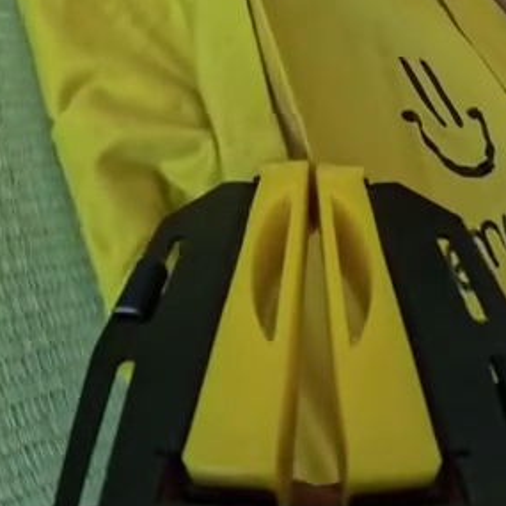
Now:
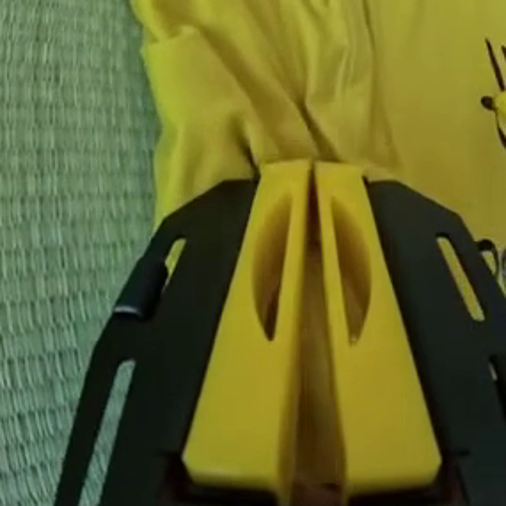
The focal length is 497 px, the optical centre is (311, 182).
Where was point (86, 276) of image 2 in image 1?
[61, 330]
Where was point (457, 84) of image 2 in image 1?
[377, 105]
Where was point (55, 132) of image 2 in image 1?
[18, 221]
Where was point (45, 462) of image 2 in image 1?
[51, 481]
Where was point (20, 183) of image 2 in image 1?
out of view
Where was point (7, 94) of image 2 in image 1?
out of view
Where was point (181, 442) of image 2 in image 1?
on the gripper
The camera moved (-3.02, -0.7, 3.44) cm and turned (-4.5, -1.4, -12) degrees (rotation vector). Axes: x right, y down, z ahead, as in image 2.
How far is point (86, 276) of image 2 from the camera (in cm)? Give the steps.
Match in image 1: (61, 330)
Lens distortion: too large to triangulate
Depth: about 14.6 cm
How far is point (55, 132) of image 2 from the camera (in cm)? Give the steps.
Match in image 1: (18, 221)
Lens distortion: too large to triangulate
Depth: about 15.3 cm
